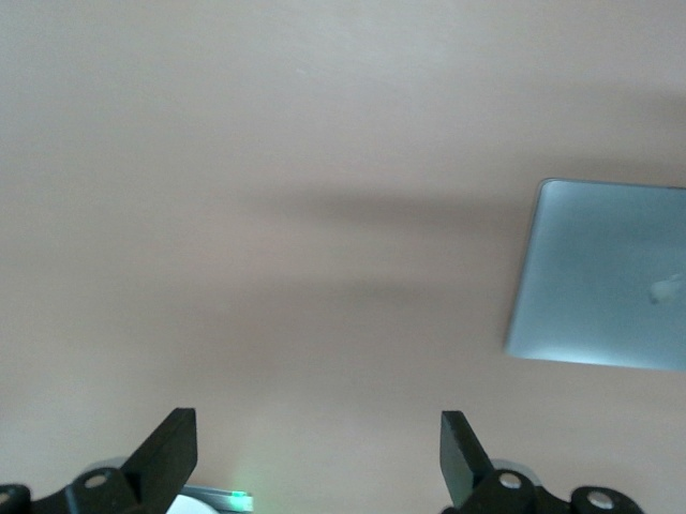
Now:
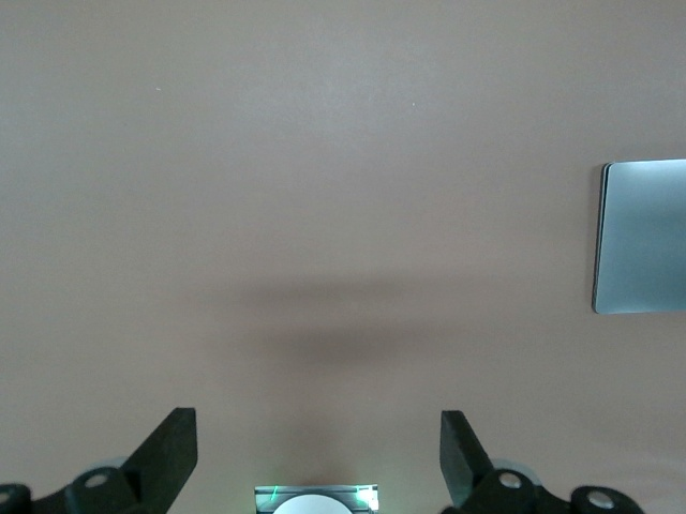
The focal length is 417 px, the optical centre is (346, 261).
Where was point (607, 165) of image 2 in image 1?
[545, 181]
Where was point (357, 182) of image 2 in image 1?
[224, 165]
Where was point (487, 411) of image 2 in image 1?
[369, 439]
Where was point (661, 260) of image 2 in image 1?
[595, 306]
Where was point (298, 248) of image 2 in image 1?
[154, 237]
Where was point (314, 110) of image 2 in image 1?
[170, 65]
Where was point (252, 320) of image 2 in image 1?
[105, 310]
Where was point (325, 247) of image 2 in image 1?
[186, 240]
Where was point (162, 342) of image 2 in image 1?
[5, 320]
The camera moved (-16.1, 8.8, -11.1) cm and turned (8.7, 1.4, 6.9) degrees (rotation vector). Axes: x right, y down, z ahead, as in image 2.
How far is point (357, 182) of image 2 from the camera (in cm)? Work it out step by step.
Match in image 1: (224, 165)
Lens distortion: small
Without the rotation = (224, 165) rotated by (-8.7, -1.4, -6.9) degrees = (209, 245)
Shift in x = 209 - 357 = -148 px
Pixels from centre = 209 - 346 = -137 px
Depth = (focal length × move right - pixels from centre × move ahead) / shift = (417 × (-16.1) - (-137) × (-11.1)) / (-148) = (-6713.7 - 1520.7) / (-148) = -8234.4 / (-148) = 55.6 cm
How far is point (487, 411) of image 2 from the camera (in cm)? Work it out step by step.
Match in image 1: (369, 439)
Lens distortion: small
Without the rotation = (369, 439) rotated by (-8.7, -1.4, -6.9) degrees = (387, 515)
Shift in y = 515 - 411 = 104 px
Pixels from centre = 515 - 261 = 254 px
Depth = (focal length × move down - pixels from centre × move ahead) / shift = (417 × 8.8 - 254 × (-11.1)) / 104 = (3669.6 - (-2819.4)) / 104 = 6489 / 104 = 62.4 cm
